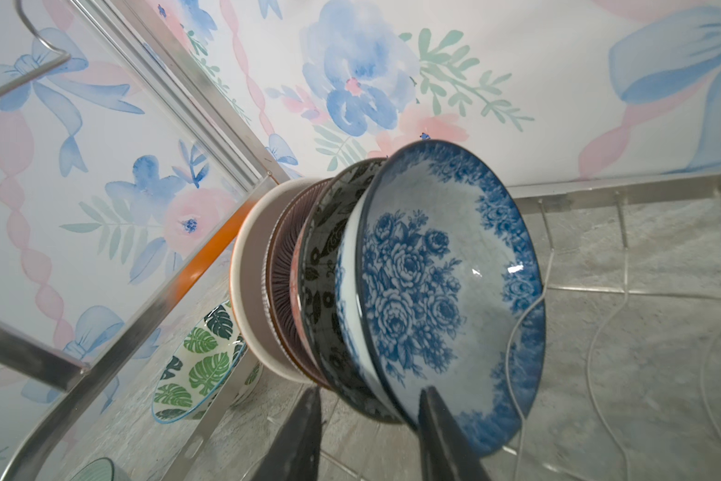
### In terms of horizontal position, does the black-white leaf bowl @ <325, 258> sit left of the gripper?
Yes

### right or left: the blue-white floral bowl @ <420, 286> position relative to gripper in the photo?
Right

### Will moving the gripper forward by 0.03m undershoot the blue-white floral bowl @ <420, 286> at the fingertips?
Yes

